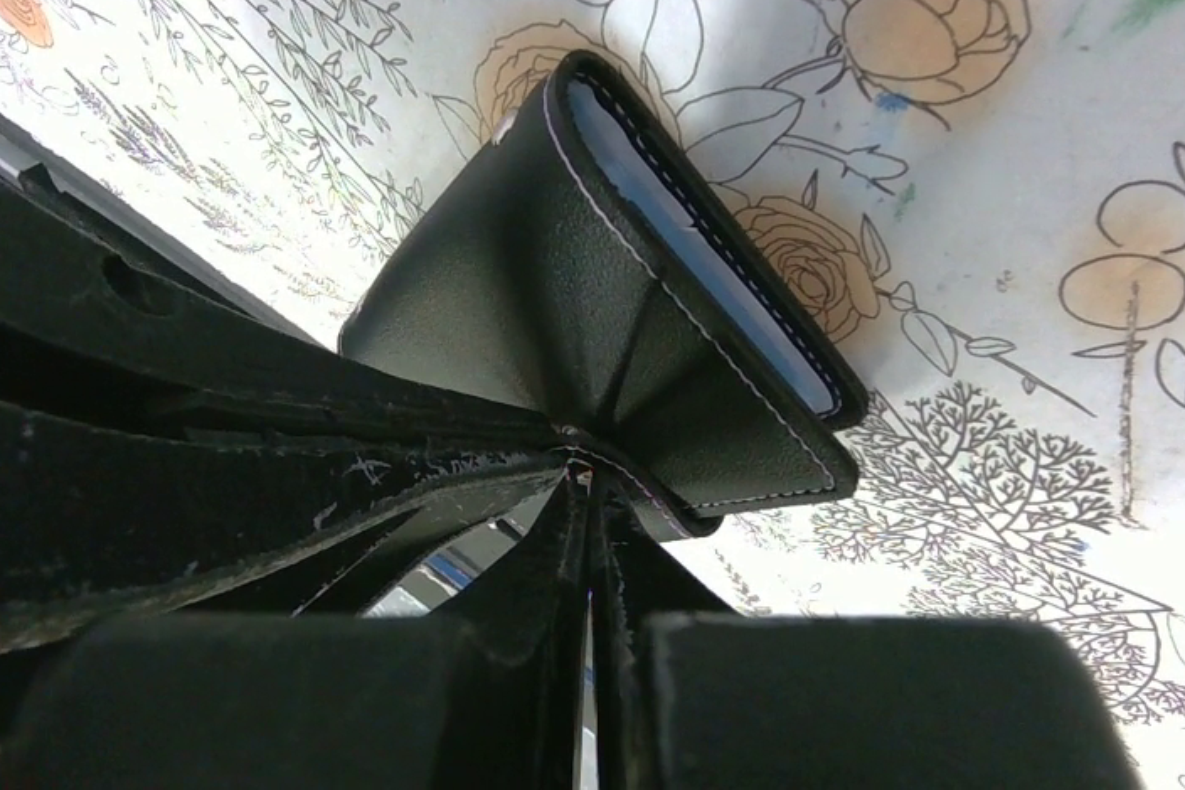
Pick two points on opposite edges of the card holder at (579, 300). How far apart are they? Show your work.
Real size ≈ 8.0 cm
Edges: (448, 186), (823, 499)
Size in the image = √((823 - 448)² + (499 - 186)²) = 488 px
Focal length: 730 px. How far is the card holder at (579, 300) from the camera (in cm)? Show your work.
Distance = focal length × real size / size in the image = 730 × 8.0 / 488 = 12.0 cm
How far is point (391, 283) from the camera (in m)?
0.146
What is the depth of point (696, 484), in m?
0.134
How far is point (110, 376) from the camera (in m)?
0.073
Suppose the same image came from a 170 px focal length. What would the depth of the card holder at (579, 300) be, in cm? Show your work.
Distance = focal length × real size / size in the image = 170 × 8.0 / 488 = 2.8 cm
